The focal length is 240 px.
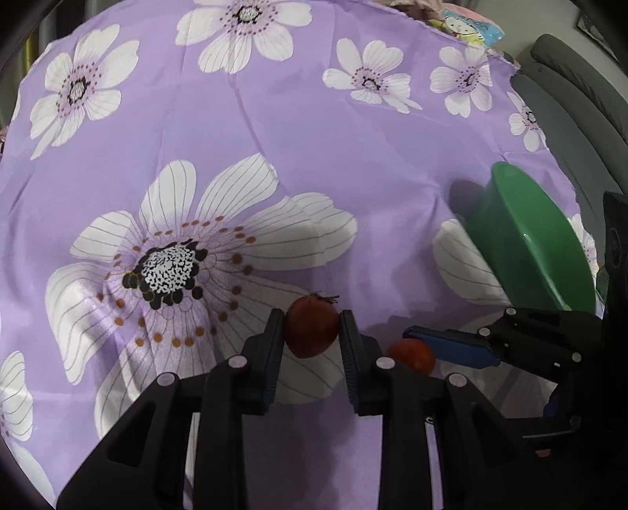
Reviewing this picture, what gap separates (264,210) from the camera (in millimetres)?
165

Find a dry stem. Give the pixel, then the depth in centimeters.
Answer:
[318, 297], 11.9 centimeters

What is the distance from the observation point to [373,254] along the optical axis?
164mm

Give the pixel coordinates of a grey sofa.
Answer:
[569,98]

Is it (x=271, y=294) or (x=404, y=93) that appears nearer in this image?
(x=271, y=294)

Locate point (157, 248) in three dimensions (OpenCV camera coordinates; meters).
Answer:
(-0.096, -0.005, 0.124)

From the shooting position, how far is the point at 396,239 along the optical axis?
17.0 cm

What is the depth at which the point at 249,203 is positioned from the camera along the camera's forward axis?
0.175 meters

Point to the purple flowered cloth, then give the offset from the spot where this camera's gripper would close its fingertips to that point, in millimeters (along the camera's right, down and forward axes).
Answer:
(314,157), offset (0, -134, 96)

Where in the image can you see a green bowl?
(530, 243)

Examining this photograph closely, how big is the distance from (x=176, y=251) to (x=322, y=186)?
0.131m

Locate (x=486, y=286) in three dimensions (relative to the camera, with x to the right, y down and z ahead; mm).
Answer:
(136, 24, 155)

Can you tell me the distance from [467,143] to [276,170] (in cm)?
42.9

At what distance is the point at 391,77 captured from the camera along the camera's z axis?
0.429 metres

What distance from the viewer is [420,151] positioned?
28.1cm

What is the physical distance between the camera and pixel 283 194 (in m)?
0.186

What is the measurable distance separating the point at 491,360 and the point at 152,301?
0.187 meters

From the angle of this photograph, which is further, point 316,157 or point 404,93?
point 404,93

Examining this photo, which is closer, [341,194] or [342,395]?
[342,395]

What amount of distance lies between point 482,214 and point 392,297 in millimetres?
123

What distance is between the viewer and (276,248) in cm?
13.8
